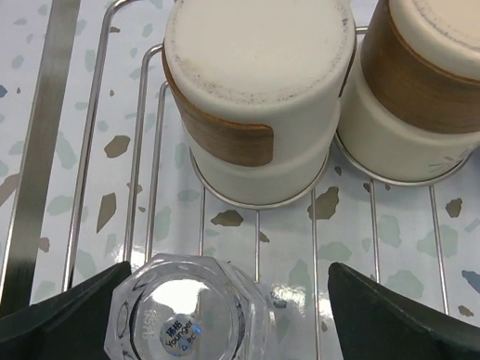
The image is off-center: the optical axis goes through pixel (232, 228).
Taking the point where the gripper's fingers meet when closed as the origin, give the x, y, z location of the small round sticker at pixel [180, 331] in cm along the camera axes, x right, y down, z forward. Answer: [-1.5, 1.5, -3.4]
